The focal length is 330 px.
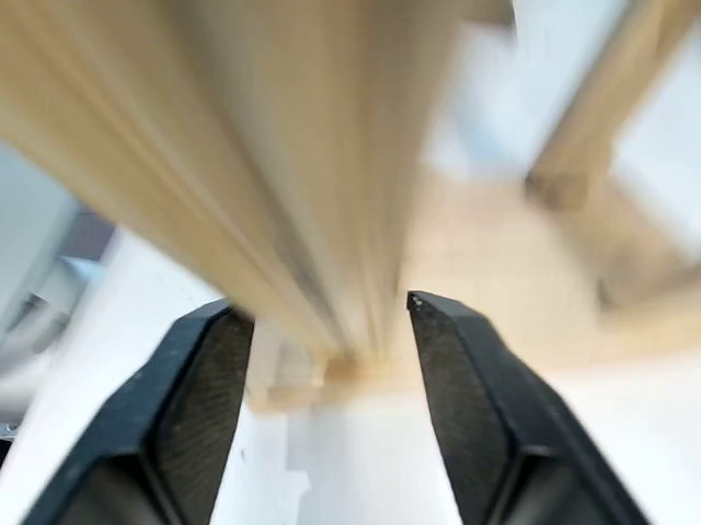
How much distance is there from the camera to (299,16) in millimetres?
44

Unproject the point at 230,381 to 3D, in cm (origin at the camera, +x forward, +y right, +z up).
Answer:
(7.8, -2.7, -2.4)

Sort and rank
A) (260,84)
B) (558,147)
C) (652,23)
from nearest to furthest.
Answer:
(260,84) < (652,23) < (558,147)

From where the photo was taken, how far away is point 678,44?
0.459 ft

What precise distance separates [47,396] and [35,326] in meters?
0.043

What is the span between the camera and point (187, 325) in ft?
0.236

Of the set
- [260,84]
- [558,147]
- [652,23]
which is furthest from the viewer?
[558,147]

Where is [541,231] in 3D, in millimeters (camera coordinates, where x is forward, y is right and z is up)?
(199, 118, 30)

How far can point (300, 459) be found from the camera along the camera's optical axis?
14.4 cm

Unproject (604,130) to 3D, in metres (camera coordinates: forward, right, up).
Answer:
(0.177, 0.138, 0.080)

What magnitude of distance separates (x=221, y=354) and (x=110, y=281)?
182 millimetres

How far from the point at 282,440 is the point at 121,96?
5.57 inches

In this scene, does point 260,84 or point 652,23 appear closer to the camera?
point 260,84

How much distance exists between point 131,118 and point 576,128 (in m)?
0.211

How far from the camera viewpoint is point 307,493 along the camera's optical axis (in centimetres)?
13.5

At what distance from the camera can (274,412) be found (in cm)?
15.6

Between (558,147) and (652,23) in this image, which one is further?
(558,147)

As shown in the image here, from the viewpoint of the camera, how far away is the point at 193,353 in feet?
0.212

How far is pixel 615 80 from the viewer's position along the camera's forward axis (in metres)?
0.156

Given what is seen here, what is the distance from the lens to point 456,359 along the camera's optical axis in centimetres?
6.9

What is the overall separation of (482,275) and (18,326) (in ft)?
0.861
